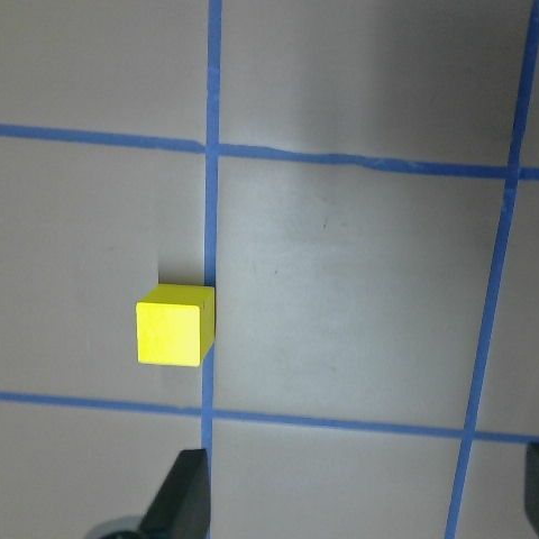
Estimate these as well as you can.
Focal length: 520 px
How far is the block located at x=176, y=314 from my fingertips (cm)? roughly 27.5 cm
